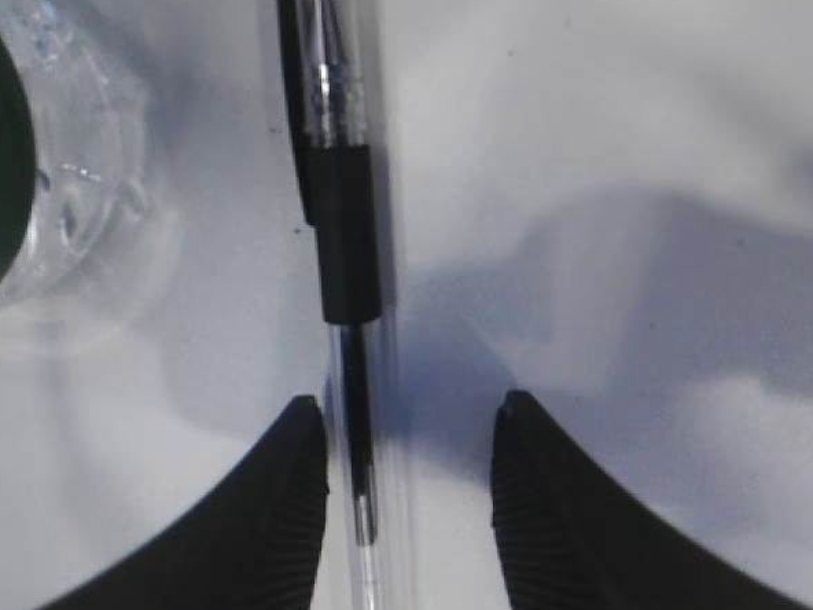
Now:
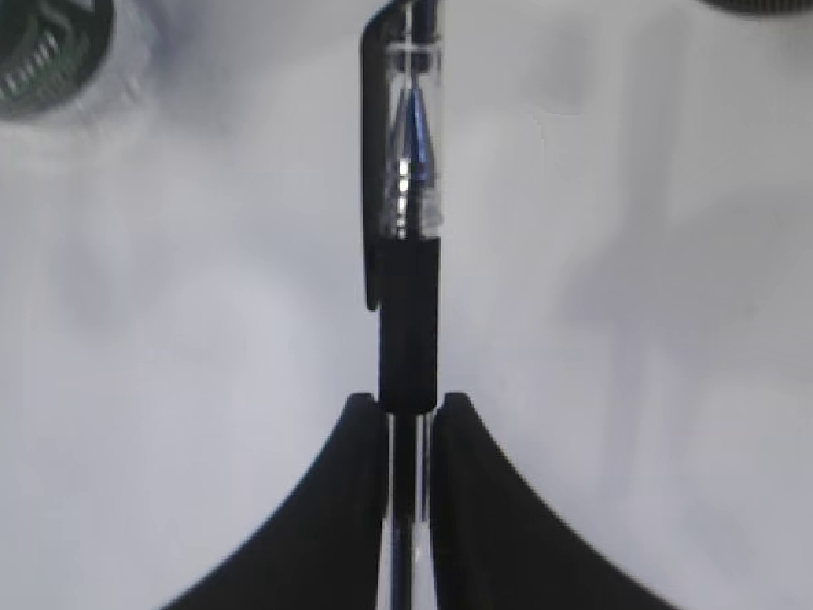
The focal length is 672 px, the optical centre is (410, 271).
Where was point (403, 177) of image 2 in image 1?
moved
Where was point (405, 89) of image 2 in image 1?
moved
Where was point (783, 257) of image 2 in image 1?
out of view
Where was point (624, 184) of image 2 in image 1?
out of view
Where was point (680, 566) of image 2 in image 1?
out of view
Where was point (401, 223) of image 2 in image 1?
moved
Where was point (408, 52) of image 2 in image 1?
moved
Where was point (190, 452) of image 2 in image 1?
out of view
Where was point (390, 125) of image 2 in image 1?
moved
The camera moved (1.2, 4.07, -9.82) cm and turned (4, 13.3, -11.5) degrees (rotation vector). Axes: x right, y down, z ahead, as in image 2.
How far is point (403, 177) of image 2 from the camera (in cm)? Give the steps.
Same point in image 1: it moved, so can't triangulate
Estimated depth ≈ 9.8 cm
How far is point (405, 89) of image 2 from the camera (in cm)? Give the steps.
Same point in image 1: it moved, so can't triangulate
Estimated depth ≈ 10.0 cm
